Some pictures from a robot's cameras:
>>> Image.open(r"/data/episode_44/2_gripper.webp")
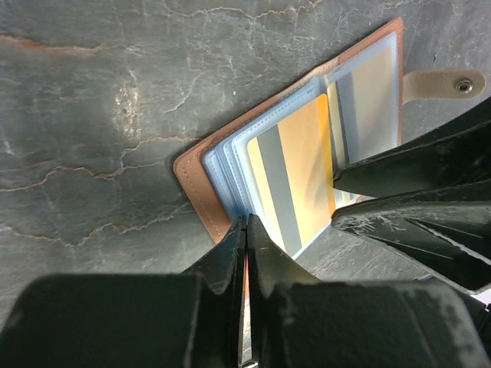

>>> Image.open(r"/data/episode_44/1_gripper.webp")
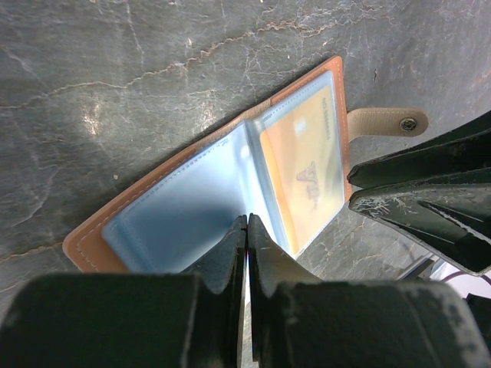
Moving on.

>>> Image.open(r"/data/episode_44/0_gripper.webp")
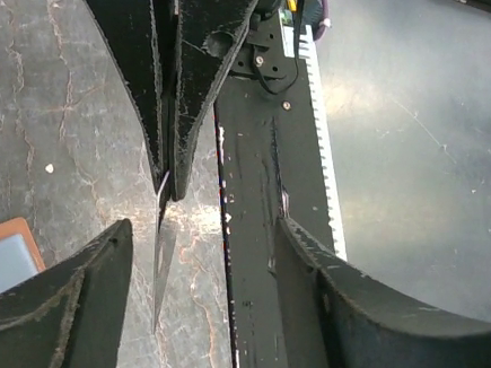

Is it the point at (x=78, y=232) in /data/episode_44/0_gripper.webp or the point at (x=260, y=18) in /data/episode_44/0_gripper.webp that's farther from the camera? the point at (x=260, y=18) in /data/episode_44/0_gripper.webp
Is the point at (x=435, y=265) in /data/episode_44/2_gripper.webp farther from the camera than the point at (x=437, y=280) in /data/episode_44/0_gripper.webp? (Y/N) N
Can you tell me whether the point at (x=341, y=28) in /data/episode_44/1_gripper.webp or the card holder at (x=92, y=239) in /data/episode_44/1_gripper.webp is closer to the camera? the card holder at (x=92, y=239) in /data/episode_44/1_gripper.webp
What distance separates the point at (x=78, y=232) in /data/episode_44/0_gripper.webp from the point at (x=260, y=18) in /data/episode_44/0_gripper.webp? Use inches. 11.5 inches
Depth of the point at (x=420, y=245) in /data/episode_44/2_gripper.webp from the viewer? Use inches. 6.0 inches
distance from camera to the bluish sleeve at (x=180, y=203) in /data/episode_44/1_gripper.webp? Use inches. 4.8 inches
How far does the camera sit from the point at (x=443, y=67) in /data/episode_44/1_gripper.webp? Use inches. 11.4 inches
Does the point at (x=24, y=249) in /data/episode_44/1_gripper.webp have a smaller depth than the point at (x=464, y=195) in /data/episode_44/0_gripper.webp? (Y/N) Y
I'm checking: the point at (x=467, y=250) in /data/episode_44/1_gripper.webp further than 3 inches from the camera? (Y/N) Y
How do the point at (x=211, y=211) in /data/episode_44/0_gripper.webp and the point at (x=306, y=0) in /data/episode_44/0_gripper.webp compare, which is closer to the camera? the point at (x=211, y=211) in /data/episode_44/0_gripper.webp
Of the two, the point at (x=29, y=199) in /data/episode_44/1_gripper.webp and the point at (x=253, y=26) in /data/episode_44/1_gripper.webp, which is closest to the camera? the point at (x=29, y=199) in /data/episode_44/1_gripper.webp
